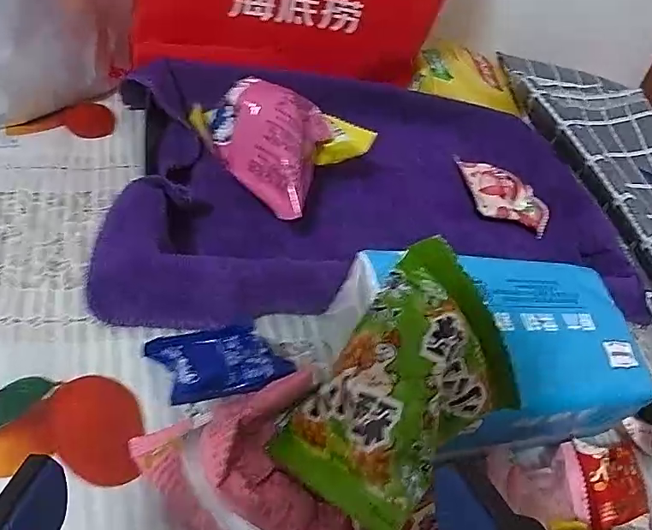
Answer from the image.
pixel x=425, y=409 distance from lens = 14 cm
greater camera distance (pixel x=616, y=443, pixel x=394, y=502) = pixel x=616, y=443
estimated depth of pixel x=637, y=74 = 64 cm
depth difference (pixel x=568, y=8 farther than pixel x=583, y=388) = 32 cm
